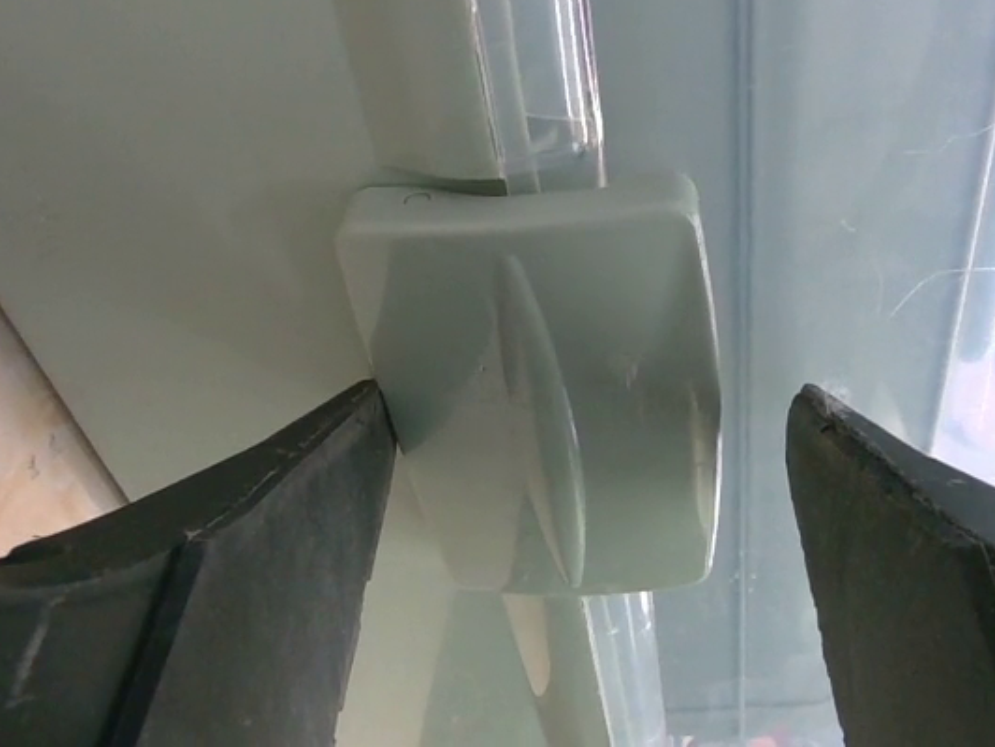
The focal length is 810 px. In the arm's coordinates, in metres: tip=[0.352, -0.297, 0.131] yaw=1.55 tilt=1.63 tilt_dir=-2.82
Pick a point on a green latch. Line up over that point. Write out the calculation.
Green latch: at (547, 382)
Going straight down, the gripper lands at: (6, 479)
Gap right in the image ≈ -0.015 m, after correcting for the viewing angle (in raw pixels, the point is right of the landing spot)
Gap up in the image ≈ -0.013 m, after correcting for the viewing angle (in raw pixels, the point is above the landing spot)
Image right, in the arm's axes = (cos(yaw), sin(yaw)) = (cos(1.55), sin(1.55)) = (0.021, 1.000)
Image up, in the arm's axes = (-sin(yaw), cos(yaw)) = (-1.000, 0.021)
Move = gap right * image right + gap up * image up = -0.015 * (0.021, 1.000) + (-0.013) * (-1.000, 0.021) = (0.013, -0.015) m
Goal = tip + move = (0.352, -0.297) + (0.013, -0.015) = (0.365, -0.312) m
Distance to move = sqrt(0.013^2 + (-0.015)^2) = 0.01985 m
Lined up to begin with (within 0.02 m)? 0.01985 < 0.02, so yes
